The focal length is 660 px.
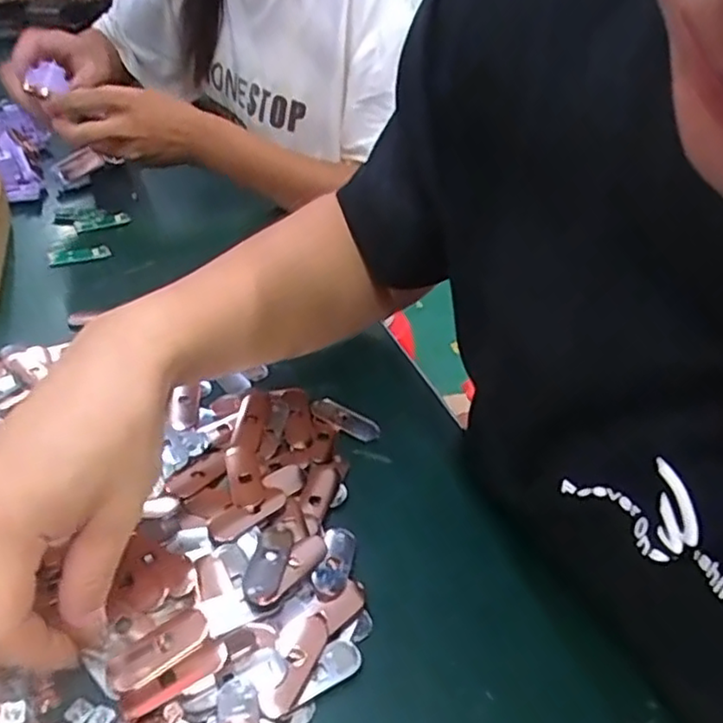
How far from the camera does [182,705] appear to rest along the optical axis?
304 millimetres

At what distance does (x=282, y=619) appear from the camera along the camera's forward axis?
340 millimetres

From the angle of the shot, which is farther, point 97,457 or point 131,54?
point 131,54

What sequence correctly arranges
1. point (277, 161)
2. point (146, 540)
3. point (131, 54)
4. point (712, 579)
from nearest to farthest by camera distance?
point (712, 579), point (146, 540), point (277, 161), point (131, 54)

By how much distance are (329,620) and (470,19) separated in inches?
11.31

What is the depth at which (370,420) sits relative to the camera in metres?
0.461

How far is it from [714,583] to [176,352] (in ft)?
0.824

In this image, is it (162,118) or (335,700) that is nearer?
(335,700)

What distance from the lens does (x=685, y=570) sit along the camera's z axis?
0.247m

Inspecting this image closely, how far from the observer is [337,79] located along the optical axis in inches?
26.74

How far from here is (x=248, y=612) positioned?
334mm

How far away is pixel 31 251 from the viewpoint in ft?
1.972

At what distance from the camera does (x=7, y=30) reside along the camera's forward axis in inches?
42.10

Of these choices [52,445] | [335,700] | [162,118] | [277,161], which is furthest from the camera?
[277,161]

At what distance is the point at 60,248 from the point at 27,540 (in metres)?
0.407

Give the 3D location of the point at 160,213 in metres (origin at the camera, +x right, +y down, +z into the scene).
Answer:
(-0.199, -0.147, 0.659)

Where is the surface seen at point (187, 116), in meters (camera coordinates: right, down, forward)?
(-0.171, -0.240, 0.651)

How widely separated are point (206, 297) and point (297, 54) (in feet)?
1.492

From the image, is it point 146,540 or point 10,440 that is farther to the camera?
point 146,540

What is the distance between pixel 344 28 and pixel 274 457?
0.458 metres

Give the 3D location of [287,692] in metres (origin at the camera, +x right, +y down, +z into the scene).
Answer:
(-0.034, 0.154, 0.309)

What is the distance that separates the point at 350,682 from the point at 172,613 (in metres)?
0.095

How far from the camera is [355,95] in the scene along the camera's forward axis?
671 millimetres
